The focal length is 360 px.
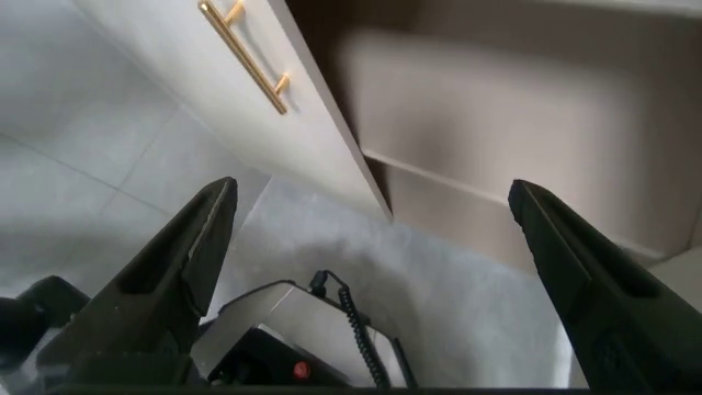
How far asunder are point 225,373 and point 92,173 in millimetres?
435

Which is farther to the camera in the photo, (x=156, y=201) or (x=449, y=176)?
(x=156, y=201)

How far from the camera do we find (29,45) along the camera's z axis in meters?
0.502

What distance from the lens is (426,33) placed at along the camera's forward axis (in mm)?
574

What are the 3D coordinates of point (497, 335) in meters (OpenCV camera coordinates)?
(0.309, 0.292, 0.753)

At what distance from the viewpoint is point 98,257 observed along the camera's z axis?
72.4cm

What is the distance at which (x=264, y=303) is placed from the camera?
0.696 metres

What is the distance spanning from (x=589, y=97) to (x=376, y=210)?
409mm

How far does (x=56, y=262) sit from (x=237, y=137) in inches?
15.90

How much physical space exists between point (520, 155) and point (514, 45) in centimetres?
18.5

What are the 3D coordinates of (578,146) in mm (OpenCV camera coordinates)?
(284, -62, 446)

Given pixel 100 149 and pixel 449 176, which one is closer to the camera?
pixel 449 176

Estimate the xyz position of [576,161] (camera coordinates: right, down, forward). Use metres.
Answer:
(0.277, -0.042, 0.439)

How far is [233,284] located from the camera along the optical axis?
3.211ft

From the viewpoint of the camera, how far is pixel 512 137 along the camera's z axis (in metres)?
0.474

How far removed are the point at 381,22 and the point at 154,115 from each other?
462 millimetres

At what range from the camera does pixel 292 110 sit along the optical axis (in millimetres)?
474

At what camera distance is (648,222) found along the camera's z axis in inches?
15.36

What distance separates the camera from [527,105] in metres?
0.487

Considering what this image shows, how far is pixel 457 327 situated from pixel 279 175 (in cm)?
54.6

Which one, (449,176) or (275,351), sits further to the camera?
(275,351)
